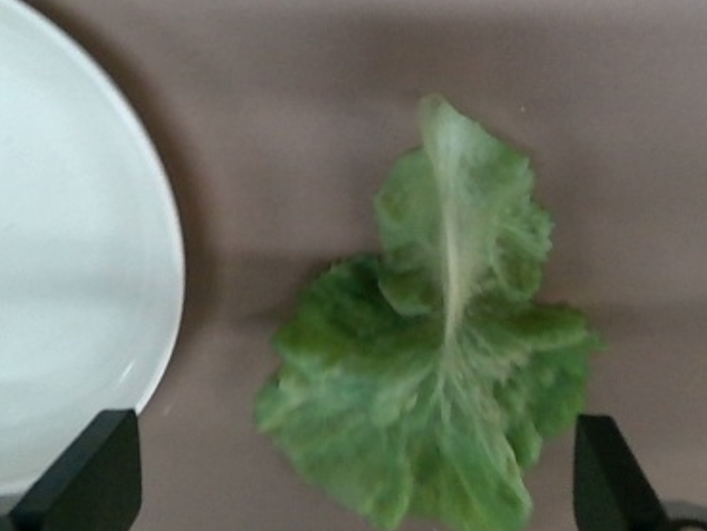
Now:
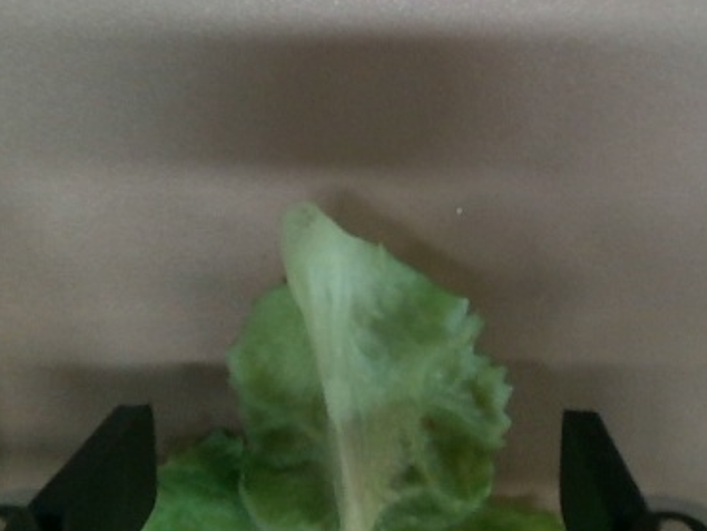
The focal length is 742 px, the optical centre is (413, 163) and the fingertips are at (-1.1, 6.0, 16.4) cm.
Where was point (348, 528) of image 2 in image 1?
[450, 303]
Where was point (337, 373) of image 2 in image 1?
[450, 197]
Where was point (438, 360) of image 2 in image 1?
[508, 200]
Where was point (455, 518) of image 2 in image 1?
[515, 308]
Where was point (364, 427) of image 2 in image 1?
[464, 235]
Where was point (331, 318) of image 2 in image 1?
[448, 163]
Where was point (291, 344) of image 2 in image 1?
[415, 189]
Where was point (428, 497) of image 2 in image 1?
[499, 289]
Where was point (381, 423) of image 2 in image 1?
[473, 235]
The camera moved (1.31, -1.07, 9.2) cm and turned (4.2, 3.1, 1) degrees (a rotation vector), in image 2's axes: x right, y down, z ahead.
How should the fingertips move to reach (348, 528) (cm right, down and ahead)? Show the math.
Match in image 1: (450, 303)
Lens distortion: small
Corrected for the turn = (450, 303) rotated by (-4.2, -3.1, -1) degrees = (413, 360)
Parallax in y = 360 − 528 = -168 px
Pixels from centre = 360 − 163 = 197 px
Depth = (focal length × move down − pixels from centre × move ahead) / parallax = (742 × (-1.07) − 197 × 9.2) / (-168) = (-793.94 − 1812.4) / (-168) = -2606.34 / (-168) = 15.5 cm
Right of the camera = (x − centre x) × depth / focal length = (348 − 413) × 15.5 / 742 = -1.4 cm
Down from the camera = (y − centre y) × depth / focal length = (528 − 163) × 15.5 / 742 = 7.6 cm
Offset = (right, down, depth) − fingertips = (-1.4, 7.6, 15.5) − (-1.1, 6.0, 16.4) = (-0.3, 1.6, -0.9) cm
Between the fingers? maybe
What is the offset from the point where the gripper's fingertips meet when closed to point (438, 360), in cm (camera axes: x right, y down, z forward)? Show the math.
Match in image 1: (508, 200)
Lens distortion: small
Corrected for the turn = (508, 200) rotated by (-4.2, -3.1, -1) degrees = (469, 253)
Parallax in y = 253 − 360 = -107 px
Pixels from centre = 253 − 163 = 90 px
Depth = (focal length × move down − pixels from centre × move ahead) / parallax = (742 × (-1.07) − 90 × 9.2) / (-107) = (-793.94 − 828) / (-107) = -1621.94 / (-107) = 15.2 cm
Right of the camera = (x − centre x) × depth / focal length = (438 − 413) × 15.2 / 742 = 0.5 cm
Down from the camera = (y − centre y) × depth / focal length = (360 − 163) × 15.2 / 742 = 4.0 cm
Offset = (right, down, depth) − fingertips = (0.5, 4.0, 15.2) − (-1.1, 6.0, 16.4) = (1.6, -2.0, -1.2) cm
Between the fingers? no
